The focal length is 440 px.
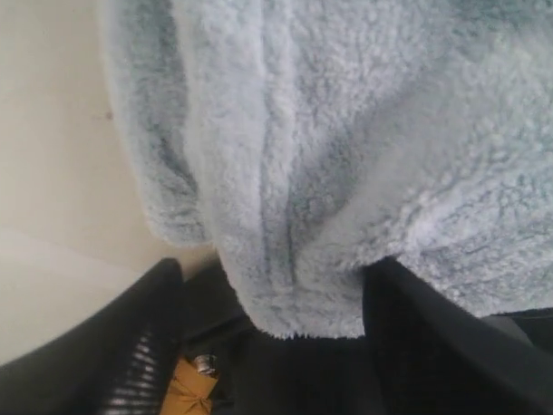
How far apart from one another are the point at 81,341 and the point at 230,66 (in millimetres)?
60

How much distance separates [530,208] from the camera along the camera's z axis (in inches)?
4.26

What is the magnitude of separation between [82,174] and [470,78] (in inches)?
4.46

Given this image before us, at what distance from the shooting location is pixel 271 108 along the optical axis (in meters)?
0.101

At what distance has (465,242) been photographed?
0.117m

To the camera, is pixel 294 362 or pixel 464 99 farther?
pixel 294 362

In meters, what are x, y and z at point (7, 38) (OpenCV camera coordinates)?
(-0.062, -0.039, 0.103)

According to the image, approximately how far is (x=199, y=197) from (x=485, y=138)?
0.261 feet

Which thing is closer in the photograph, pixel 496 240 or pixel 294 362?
pixel 496 240

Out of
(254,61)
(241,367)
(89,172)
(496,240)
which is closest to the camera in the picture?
(254,61)

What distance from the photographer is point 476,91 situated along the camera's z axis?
94 millimetres

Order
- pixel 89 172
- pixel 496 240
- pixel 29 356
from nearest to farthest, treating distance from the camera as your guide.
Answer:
1. pixel 29 356
2. pixel 496 240
3. pixel 89 172

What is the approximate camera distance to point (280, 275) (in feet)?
0.435

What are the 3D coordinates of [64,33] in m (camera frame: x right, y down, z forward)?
(-0.049, -0.041, 0.104)

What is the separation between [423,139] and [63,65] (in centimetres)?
8.9

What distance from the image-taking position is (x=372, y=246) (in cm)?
11.3

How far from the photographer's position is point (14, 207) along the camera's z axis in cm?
15.0

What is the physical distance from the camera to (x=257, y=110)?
0.330ft

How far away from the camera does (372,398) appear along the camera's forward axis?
150 millimetres

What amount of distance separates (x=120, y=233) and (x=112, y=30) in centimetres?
9.1

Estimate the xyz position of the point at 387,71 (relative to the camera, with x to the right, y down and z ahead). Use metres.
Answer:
(0.025, -0.030, 0.098)

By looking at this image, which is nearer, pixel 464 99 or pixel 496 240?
pixel 464 99
